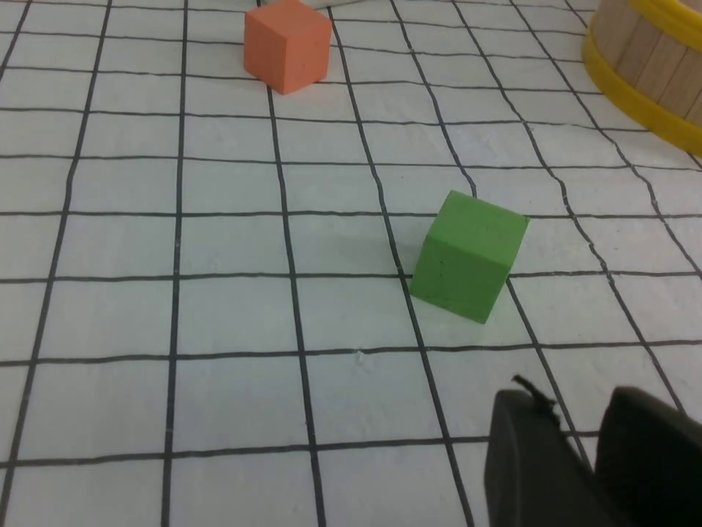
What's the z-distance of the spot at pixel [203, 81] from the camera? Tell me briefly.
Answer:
Measured from the camera, the spot at pixel [203, 81] is 36.4 centimeters away.
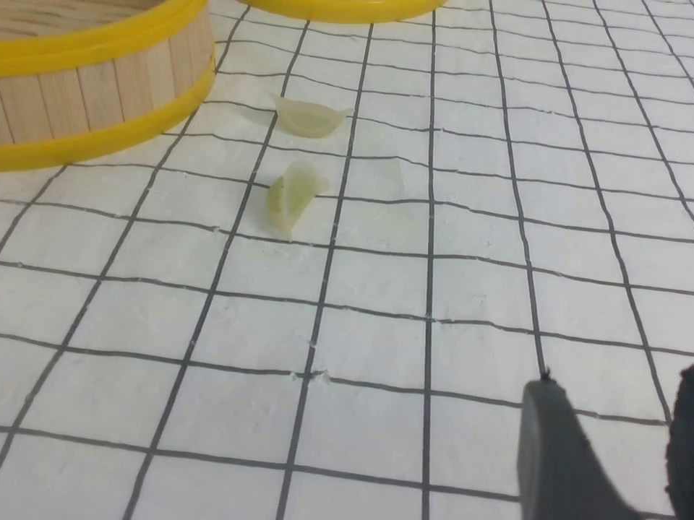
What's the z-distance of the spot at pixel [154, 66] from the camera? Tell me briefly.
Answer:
Measured from the camera, the spot at pixel [154, 66] is 35.0 centimeters away.
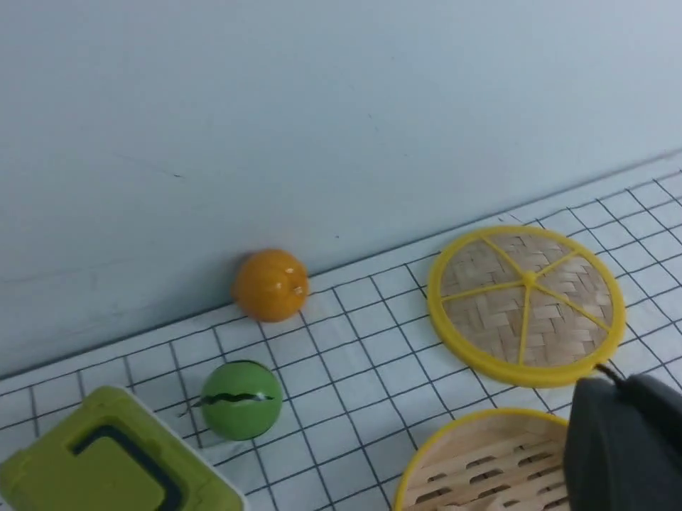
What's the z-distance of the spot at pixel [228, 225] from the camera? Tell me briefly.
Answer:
Measured from the camera, the spot at pixel [228, 225] is 66.9 centimeters away.
